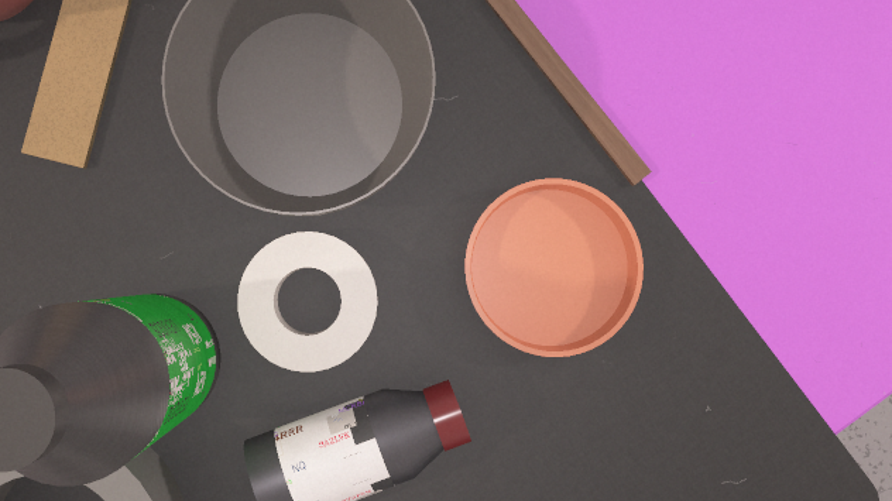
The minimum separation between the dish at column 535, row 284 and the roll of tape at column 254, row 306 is 4.3 cm.
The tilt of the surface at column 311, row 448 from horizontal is 29 deg.
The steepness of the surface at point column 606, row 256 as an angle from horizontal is 0 deg.
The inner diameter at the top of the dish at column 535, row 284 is 7.9 cm.
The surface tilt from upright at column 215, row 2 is 5 deg.
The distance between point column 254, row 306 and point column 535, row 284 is 13.6 cm.
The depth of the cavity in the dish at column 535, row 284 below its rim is 1.3 cm.
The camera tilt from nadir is 4 deg.
